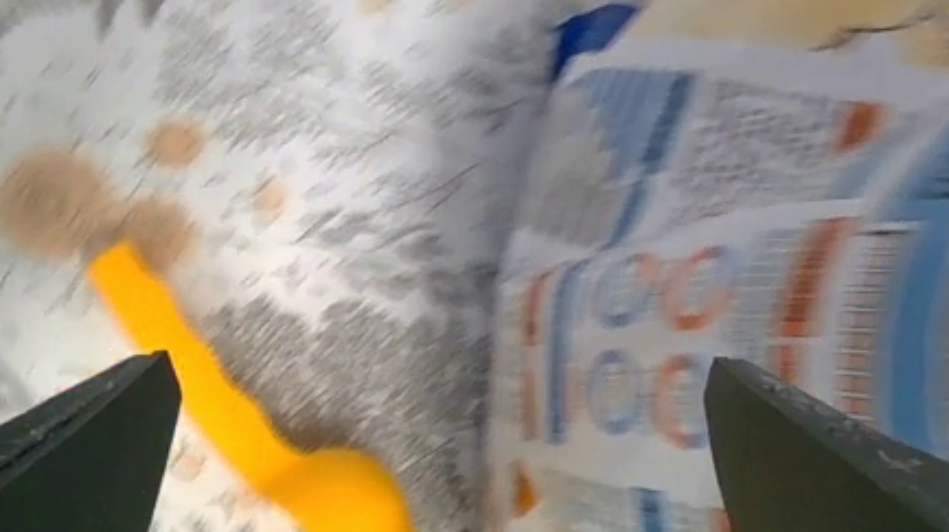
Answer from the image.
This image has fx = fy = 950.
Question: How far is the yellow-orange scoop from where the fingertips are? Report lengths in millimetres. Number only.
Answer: 238

